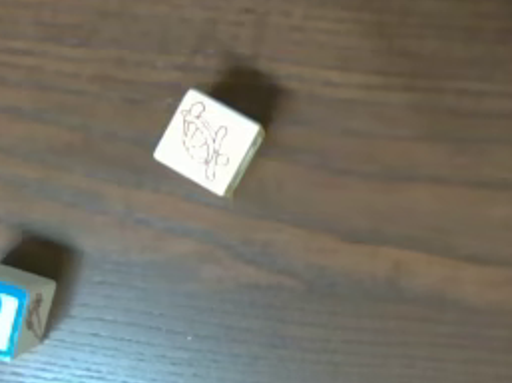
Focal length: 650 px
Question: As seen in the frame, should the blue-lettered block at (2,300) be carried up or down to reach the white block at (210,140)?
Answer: up

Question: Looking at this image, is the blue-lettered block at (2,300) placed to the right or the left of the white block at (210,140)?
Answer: left

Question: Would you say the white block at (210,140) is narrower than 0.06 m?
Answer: yep

